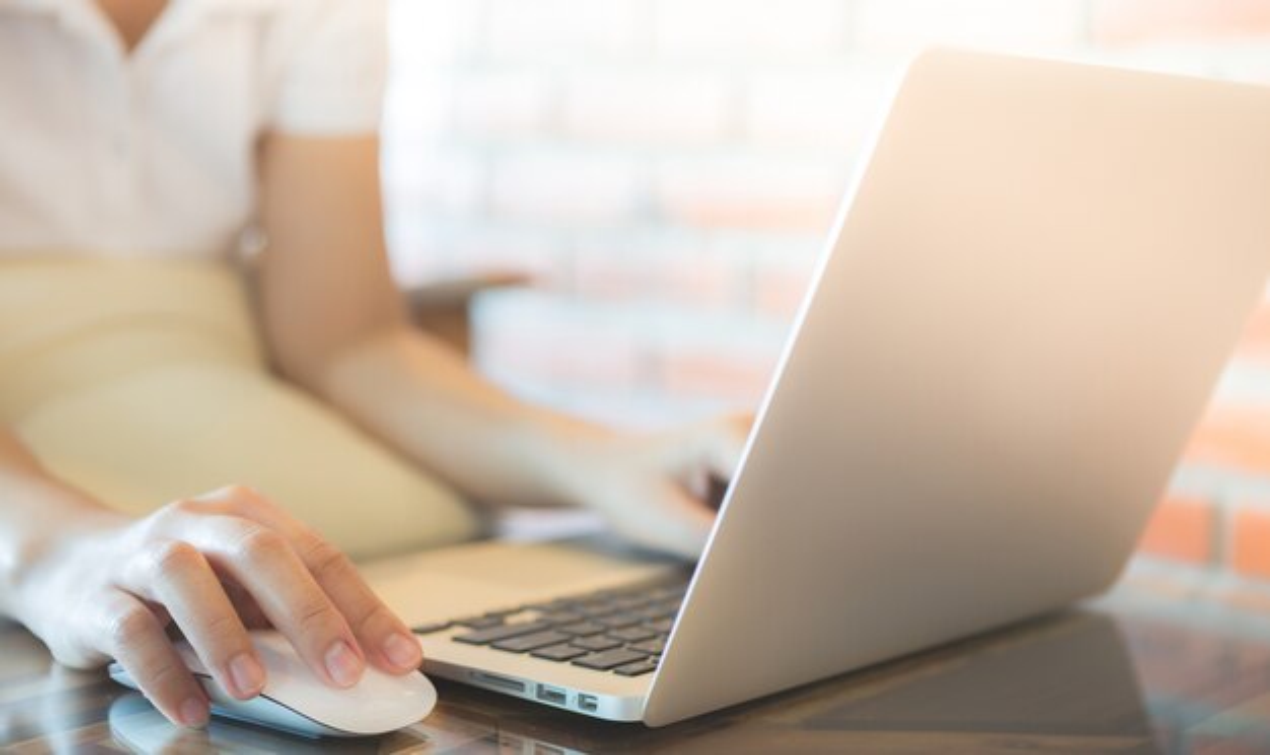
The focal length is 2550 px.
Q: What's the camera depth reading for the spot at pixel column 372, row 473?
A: 115.6 cm.
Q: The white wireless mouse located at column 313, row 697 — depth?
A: 80.6 cm.
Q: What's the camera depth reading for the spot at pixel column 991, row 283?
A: 82.7 cm.
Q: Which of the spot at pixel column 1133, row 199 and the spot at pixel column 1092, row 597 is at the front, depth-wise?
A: The spot at pixel column 1133, row 199.
